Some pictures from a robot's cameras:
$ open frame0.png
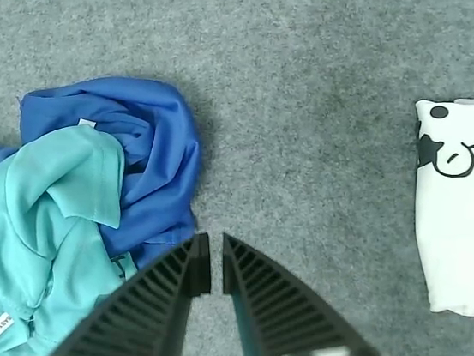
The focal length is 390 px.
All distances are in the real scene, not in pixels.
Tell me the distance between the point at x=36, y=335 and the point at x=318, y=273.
20 cm.

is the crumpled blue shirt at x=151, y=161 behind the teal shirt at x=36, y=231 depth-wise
Yes.

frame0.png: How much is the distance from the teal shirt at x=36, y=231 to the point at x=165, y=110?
12 cm.

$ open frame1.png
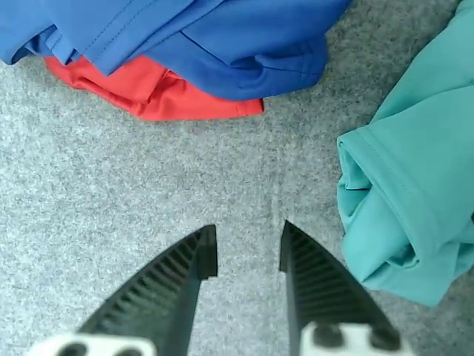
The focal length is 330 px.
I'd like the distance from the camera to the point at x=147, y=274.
10 cm.

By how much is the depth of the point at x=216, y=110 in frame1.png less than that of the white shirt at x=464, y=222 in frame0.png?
4 cm.

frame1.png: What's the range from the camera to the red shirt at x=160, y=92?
22 cm.

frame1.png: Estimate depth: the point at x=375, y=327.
8 cm.

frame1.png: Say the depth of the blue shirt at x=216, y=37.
18 cm.

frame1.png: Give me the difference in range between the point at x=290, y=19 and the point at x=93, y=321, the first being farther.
10 cm.

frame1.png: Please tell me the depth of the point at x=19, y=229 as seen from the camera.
27 cm.

